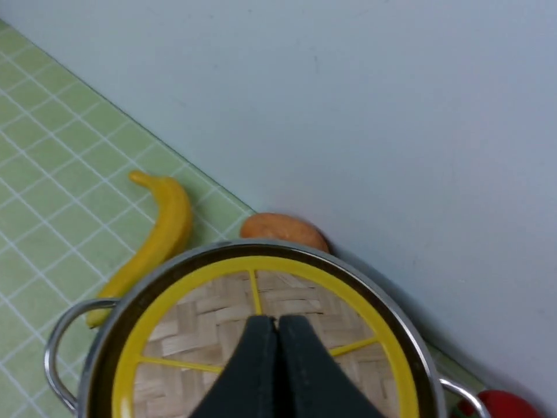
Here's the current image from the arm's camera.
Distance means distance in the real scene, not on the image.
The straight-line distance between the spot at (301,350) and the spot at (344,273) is 361 millimeters.
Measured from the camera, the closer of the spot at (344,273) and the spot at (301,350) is the spot at (301,350).
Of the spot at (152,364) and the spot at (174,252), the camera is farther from the spot at (174,252).
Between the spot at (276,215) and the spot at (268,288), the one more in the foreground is the spot at (268,288).
